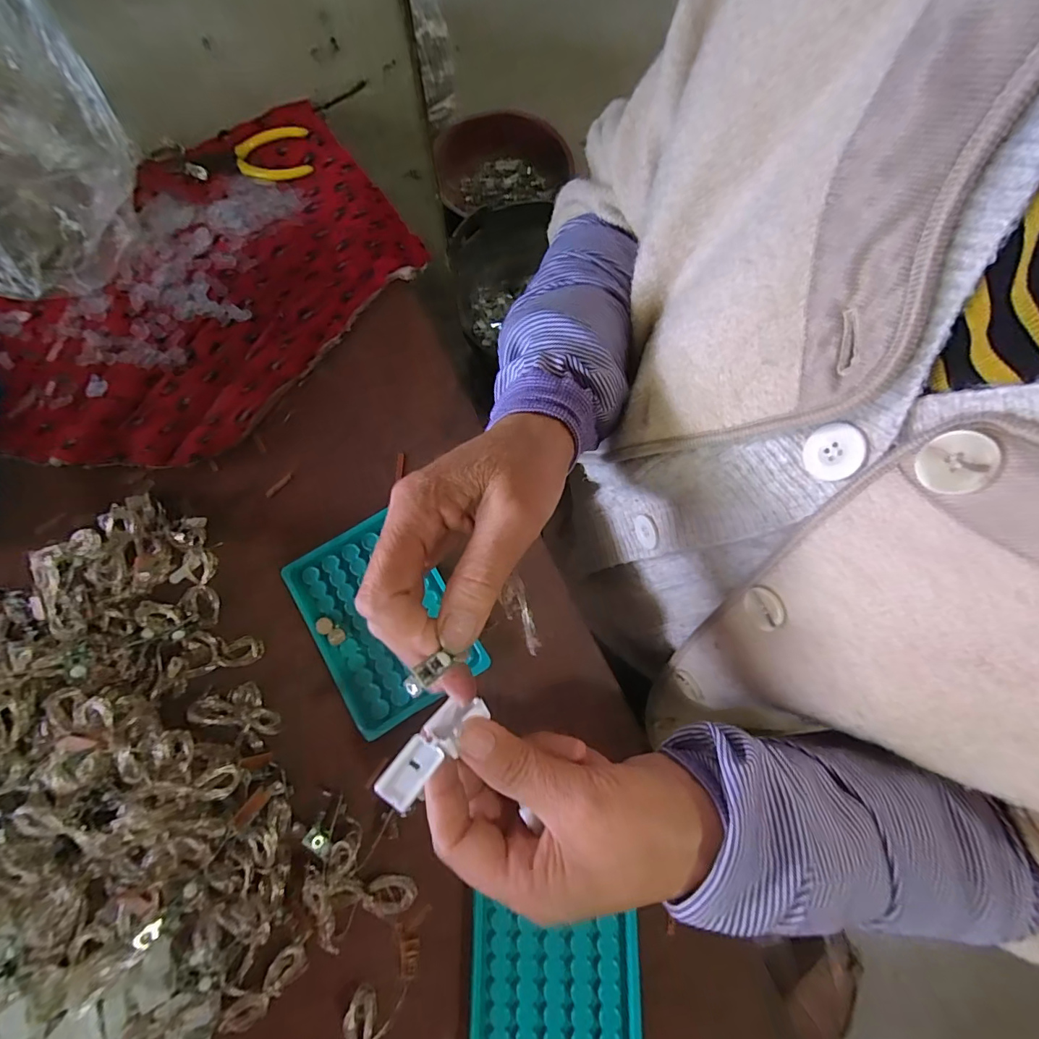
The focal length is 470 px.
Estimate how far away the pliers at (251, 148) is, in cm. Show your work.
Edge pixels: (192, 164), (314, 172)
Physical span across the view ≈ 10.6 cm
Span in the image = √((314 - 192)² + (172 - 164)²) = 122 px
Distance = focal length · physical span / span in the image = 470 · 10.6 / 122 = 40.8 cm
